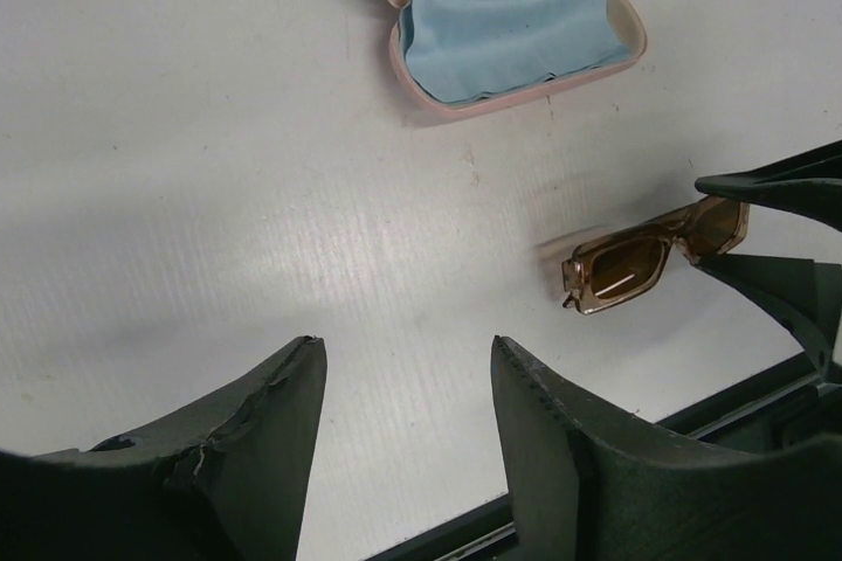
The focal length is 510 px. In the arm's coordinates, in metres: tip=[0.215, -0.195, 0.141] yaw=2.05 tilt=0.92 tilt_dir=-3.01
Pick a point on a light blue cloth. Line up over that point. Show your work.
Light blue cloth: pixel (485, 47)
Going straight down, the gripper lands at: (321, 325)
Offset right in the image ≈ 0.086 m
Offset up in the image ≈ 0.153 m
Image right, in the arm's axes = (cos(yaw), sin(yaw)) = (cos(2.05), sin(2.05)) = (-0.461, 0.887)
Image up, in the arm's axes = (-sin(yaw), cos(yaw)) = (-0.887, -0.461)
Move = offset right × image right + offset up × image up = 0.086 × (-0.461, 0.887) + 0.153 × (-0.887, -0.461) = (-0.175, 0.006) m
Goal = tip + move = (0.215, -0.195) + (-0.175, 0.006) = (0.040, -0.189) m
Length of the move = √((-0.175)² + 0.006²) = 0.175 m
Lined up already (within 0.02 m)? 0.175 ≥ 0.02, so no
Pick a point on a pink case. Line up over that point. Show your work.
Pink case: pixel (554, 87)
Going straight down, the gripper lands at: (321, 325)
Offset right in the image ≈ 0.121 m
Offset up in the image ≈ 0.131 m
Image right, in the arm's axes = (cos(yaw), sin(yaw)) = (cos(2.05), sin(2.05)) = (-0.461, 0.887)
Image up, in the arm's axes = (-sin(yaw), cos(yaw)) = (-0.887, -0.461)
Move = offset right × image right + offset up × image up = 0.121 × (-0.461, 0.887) + 0.131 × (-0.887, -0.461) = (-0.172, 0.047) m
Goal = tip + move = (0.215, -0.195) + (-0.172, 0.047) = (0.043, -0.148) m
Length of the move = √((-0.172)² + 0.047²) = 0.178 m
Lined up already (within 0.02 m)? 0.178 ≥ 0.02, so no
